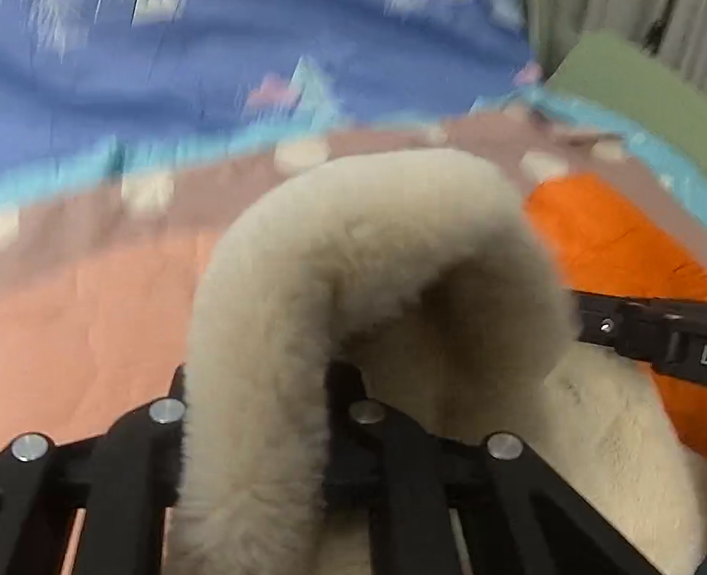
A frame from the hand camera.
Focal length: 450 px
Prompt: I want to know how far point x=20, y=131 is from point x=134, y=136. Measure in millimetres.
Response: 194 millimetres

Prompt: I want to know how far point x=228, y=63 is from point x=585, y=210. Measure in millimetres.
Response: 559 millimetres

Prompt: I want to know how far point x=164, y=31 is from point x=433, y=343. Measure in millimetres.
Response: 671 millimetres

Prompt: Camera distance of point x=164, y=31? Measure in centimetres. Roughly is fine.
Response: 56 centimetres

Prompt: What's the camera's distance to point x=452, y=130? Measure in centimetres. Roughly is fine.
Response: 67 centimetres

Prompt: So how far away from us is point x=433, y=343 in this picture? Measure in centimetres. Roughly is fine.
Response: 12 centimetres

